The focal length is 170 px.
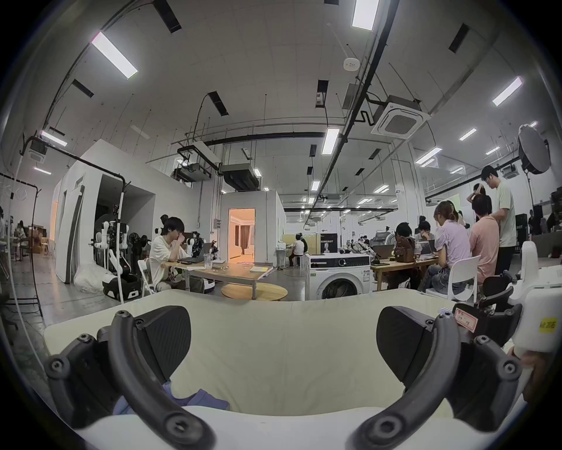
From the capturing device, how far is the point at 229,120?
5.014 m

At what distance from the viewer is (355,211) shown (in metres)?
8.251

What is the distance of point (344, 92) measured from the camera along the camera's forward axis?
145.20 inches

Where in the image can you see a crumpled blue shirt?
[198, 399]

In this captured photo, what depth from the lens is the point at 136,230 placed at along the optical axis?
3.804 meters

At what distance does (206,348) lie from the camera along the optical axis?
1.514 ft

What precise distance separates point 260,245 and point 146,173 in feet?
15.302

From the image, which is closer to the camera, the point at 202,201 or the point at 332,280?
the point at 332,280

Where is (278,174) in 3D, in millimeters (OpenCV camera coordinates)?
(-154, -2818, 8894)

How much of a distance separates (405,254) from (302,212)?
7189 mm

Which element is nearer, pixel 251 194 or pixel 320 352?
pixel 320 352

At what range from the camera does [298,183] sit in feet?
29.772

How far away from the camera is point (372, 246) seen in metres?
1.745

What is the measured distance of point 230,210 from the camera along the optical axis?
646.0cm

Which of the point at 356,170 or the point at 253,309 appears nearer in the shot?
the point at 253,309

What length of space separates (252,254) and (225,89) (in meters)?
5.960

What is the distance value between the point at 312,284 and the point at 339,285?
271 millimetres

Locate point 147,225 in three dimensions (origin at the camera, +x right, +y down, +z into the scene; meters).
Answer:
(-3.893, -0.017, 3.828)
